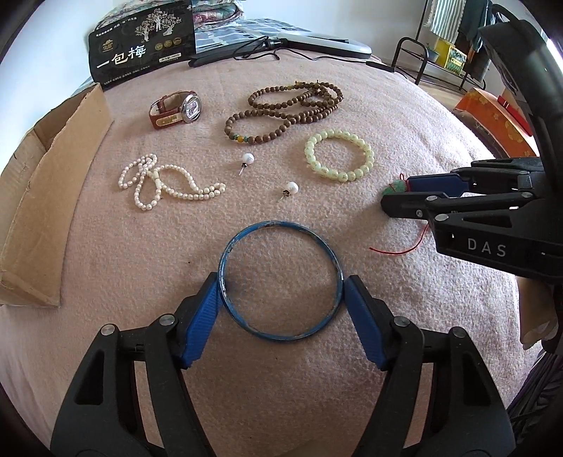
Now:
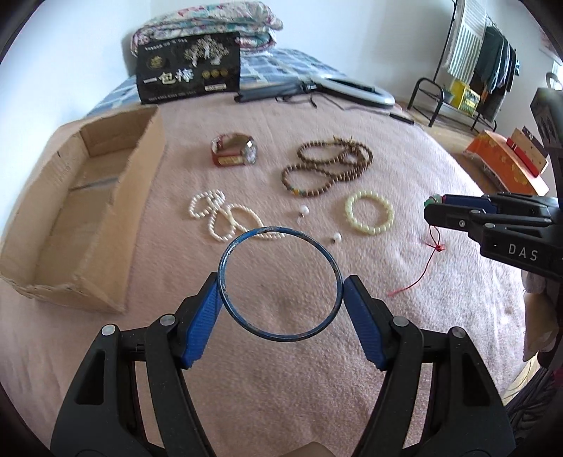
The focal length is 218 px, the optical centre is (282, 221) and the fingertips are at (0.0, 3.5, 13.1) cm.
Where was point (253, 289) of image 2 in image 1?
[177, 267]
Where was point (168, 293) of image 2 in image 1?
[93, 279]
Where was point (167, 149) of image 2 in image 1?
[113, 125]
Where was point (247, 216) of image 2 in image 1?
[179, 176]
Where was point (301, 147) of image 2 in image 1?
[254, 94]
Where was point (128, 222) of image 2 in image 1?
[56, 205]
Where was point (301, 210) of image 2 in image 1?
[244, 159]
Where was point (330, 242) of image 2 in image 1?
[283, 194]
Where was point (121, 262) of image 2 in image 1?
[47, 249]
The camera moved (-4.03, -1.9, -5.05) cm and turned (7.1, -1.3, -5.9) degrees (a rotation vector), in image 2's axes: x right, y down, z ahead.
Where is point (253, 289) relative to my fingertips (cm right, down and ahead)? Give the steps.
In image 1: (177, 267)
Lens distortion: too large to triangulate
Depth ~ 16.4 cm
Right of the camera ~ -2.3 cm
Down from the camera ~ 5.4 cm
From the fingertips = (right, down, depth) - fingertips = (-2.3, 5.4, 16.4) - (0.0, 3.5, 13.1) = (-2.3, 1.9, 3.3) cm
Is that point where the fingertips would close? no
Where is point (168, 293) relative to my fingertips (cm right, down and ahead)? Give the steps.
In image 1: (93, 279)
Lens distortion: too large to triangulate
Depth ~ 15.2 cm
Right of the camera ~ -9.2 cm
Down from the camera ~ 5.9 cm
From the fingertips = (right, down, depth) - fingertips = (-9.2, 5.9, 15.2) - (0.0, 3.5, 13.1) = (-9.2, 2.4, 2.1) cm
Is that point where the fingertips would close? no
